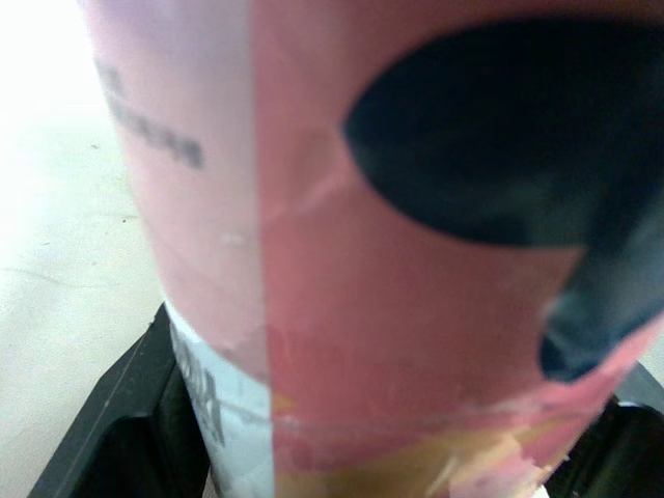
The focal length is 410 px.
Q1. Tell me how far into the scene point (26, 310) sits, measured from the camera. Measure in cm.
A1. 10.4 cm, roughly.

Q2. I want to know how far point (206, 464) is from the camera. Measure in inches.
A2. Point (206, 464) sits about 2.7 in away.

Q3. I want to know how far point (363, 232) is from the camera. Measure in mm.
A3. I'd say 50 mm.

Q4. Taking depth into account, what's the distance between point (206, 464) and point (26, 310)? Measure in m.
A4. I'd say 0.070 m.

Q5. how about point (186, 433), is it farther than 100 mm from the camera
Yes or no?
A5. No

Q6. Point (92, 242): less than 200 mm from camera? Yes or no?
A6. Yes

